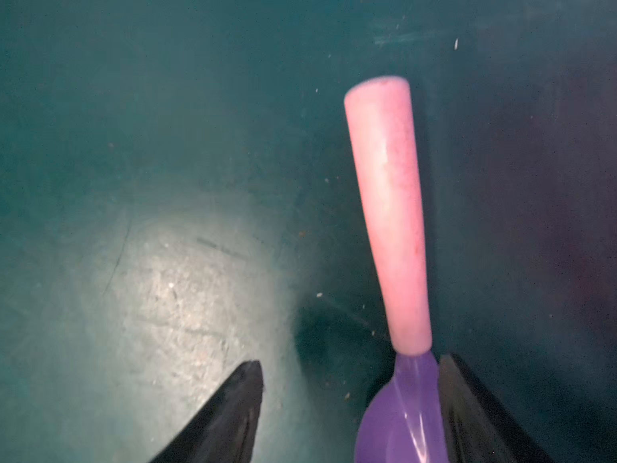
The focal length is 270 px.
Input: Tell me which way, left or right, the TCP should go for the pink handle near [390, 215]. Format: JSON
Output: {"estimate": "right"}
Input: How much does the wrist need to advance for the fingertips to be even with the pink handle near [390, 215]? Give it in inches. Format: JSON
Output: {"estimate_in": 1.2}
Input: up or down in the cam view to aim at the pink handle near [390, 215]
Format: JSON
Output: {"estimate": "up"}
